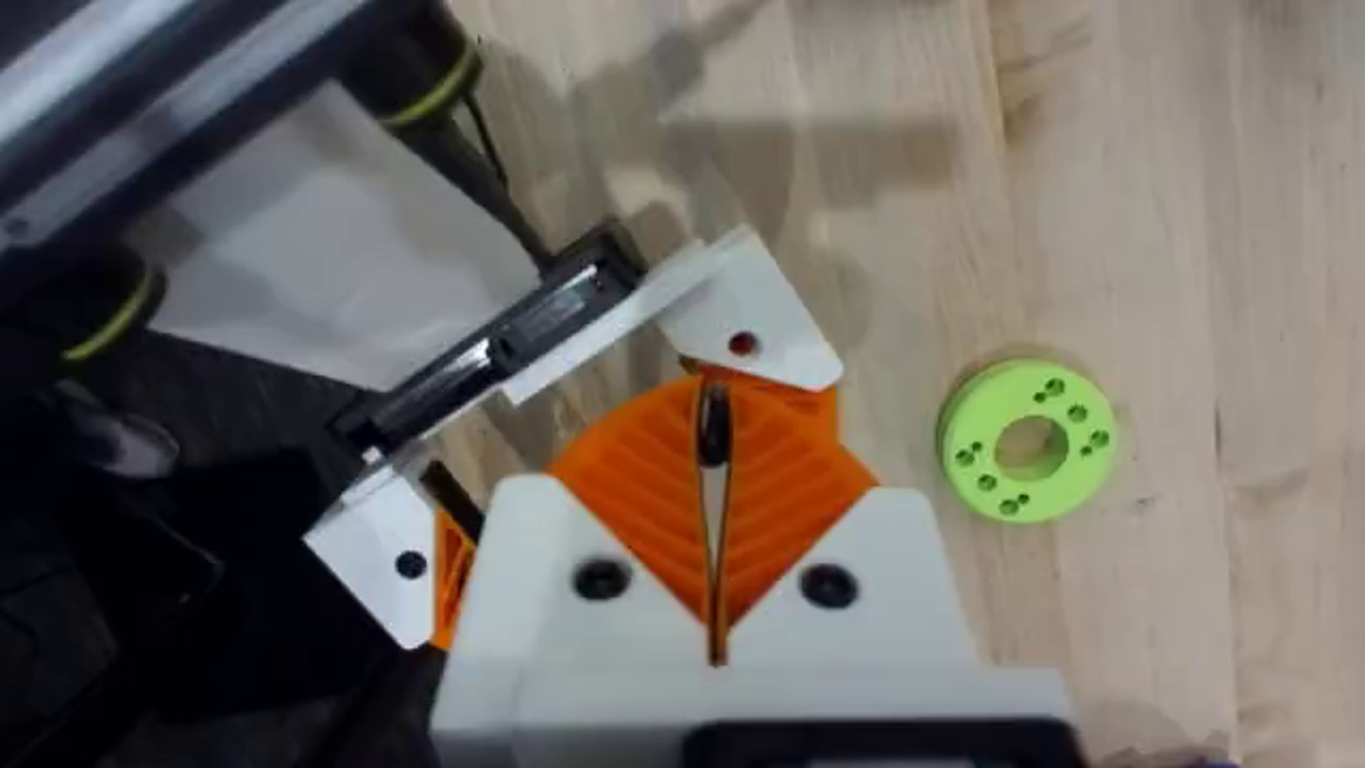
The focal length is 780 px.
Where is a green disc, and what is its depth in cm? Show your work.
Position in the image: (1026, 483)
Edges: (939, 440), (1116, 440)
Apparent span = 1116 - 939 = 177 px
True span: about 9.0 cm
Distance = focal length * true span / apparent span = 780 * 9.0 / 177 = 39.7 cm
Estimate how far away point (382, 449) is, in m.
0.24
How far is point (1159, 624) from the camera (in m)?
0.45
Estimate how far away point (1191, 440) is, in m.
0.42
